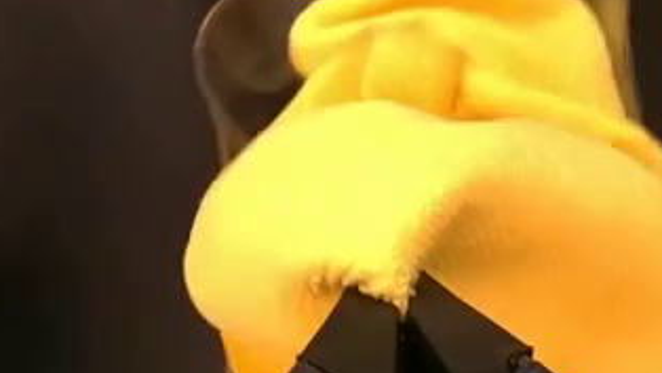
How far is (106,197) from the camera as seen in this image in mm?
404

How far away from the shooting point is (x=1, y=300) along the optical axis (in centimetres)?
40.8

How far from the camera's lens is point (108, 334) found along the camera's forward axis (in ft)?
1.245

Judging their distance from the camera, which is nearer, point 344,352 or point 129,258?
point 344,352

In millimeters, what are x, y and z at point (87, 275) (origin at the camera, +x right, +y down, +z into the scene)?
(-141, 52, 394)

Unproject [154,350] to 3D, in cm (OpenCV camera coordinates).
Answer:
(-9.6, 9.0, 36.9)

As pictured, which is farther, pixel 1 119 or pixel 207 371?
pixel 1 119

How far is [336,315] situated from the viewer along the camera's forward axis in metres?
0.087

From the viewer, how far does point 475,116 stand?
0.231 meters

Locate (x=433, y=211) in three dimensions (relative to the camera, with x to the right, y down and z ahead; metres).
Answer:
(0.016, 0.004, 0.104)

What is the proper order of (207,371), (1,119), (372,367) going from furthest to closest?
(1,119), (207,371), (372,367)

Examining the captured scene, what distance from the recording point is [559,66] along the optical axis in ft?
0.788

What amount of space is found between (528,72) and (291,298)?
160 mm

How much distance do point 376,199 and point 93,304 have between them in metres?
0.323

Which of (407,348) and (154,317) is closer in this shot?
(407,348)

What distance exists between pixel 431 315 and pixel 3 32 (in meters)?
0.461

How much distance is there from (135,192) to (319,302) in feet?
1.040

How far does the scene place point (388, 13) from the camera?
10.15 inches

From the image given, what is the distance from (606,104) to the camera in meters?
0.238

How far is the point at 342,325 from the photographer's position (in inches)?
3.28

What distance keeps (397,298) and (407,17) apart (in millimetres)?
174

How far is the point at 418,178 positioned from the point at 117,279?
0.316 meters

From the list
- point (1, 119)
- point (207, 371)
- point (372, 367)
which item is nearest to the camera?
point (372, 367)
